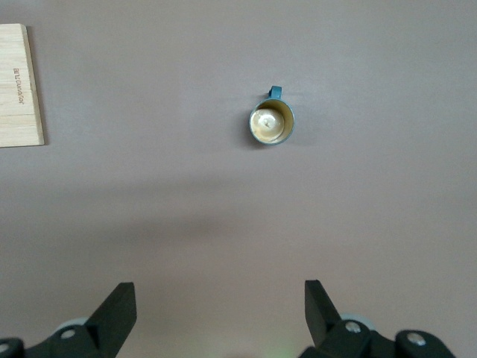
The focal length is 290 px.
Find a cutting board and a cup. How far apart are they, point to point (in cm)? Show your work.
Cutting board: pixel (20, 121), depth ~ 59.0 cm
Cup: pixel (272, 117), depth ~ 59.9 cm
Gap across the image ~ 52.1 cm
Depth gap = 59.9 - 59.0 = 0.9 cm
Distance = sqrt(gap across the image**2 + depth gap**2) = sqrt(52.1**2 + 0.9**2) = 52.1 cm
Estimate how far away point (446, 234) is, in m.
0.642
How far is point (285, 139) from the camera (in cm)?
57.6
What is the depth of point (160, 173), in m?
0.625
